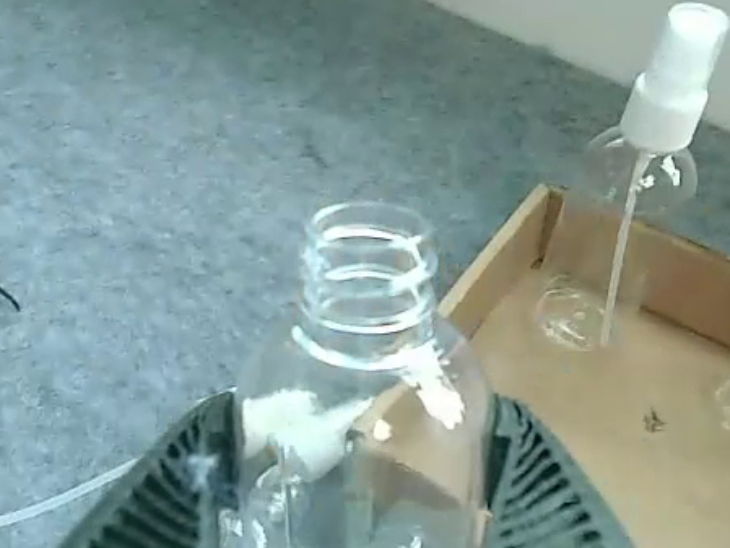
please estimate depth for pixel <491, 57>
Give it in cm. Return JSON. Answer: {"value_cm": 47}
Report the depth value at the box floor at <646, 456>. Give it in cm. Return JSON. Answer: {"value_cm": 27}
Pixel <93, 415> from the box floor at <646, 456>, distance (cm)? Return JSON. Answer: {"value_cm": 20}
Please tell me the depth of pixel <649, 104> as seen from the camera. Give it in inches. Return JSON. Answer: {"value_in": 9}
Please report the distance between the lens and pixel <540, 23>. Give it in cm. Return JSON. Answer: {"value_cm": 47}
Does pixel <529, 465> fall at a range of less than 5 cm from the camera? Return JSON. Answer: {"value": false}
